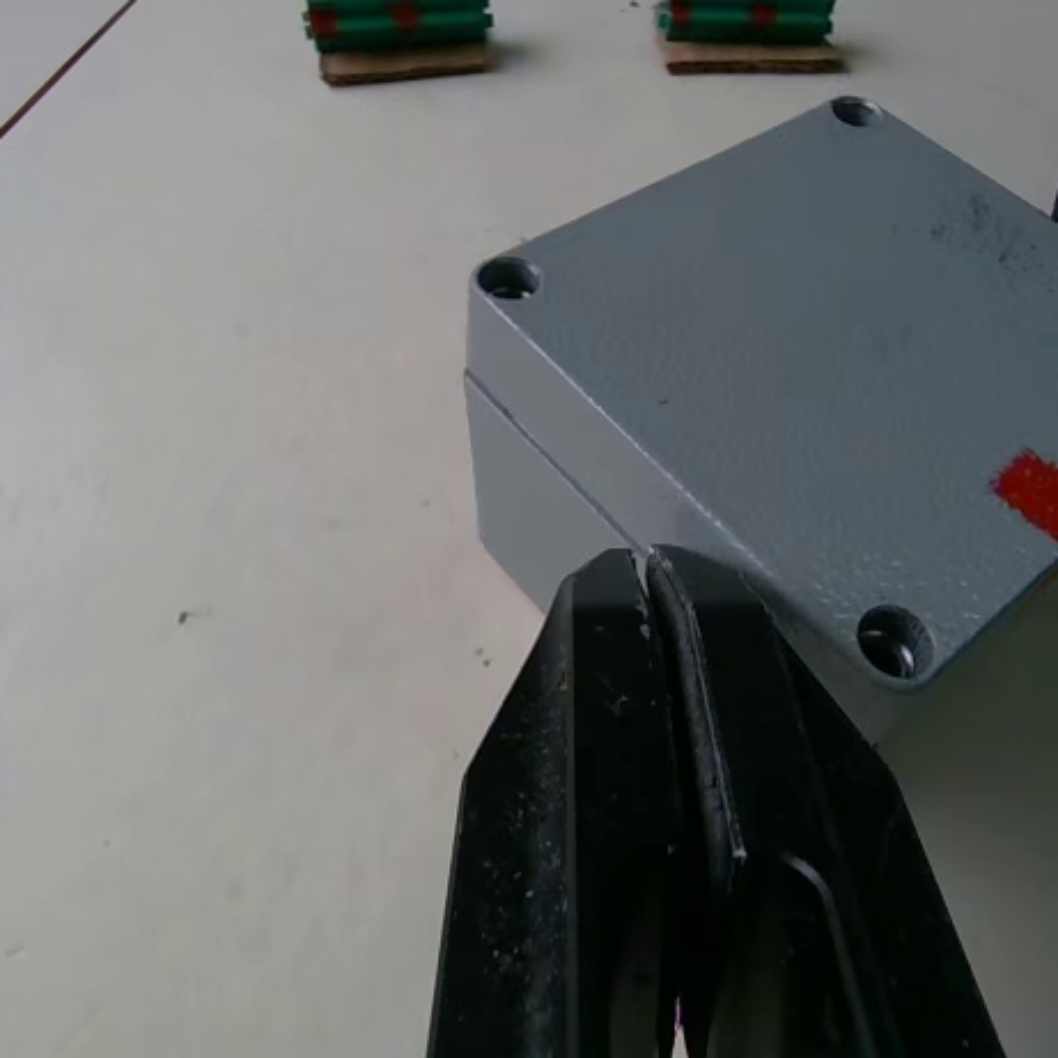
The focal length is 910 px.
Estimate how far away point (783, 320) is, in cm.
11.3
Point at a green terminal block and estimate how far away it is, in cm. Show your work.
Pixel: (377, 14)
Edges: (307, 7), (486, 3)
Apparent span = √((486 - 307)² + (7 - 3)²) = 179 px
Physical span ≈ 4.4 cm
Distance = focal length · physical span / apparent span = 910 · 4.4 / 179 = 22.4 cm
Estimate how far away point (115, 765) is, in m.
0.131
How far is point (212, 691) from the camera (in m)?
0.138
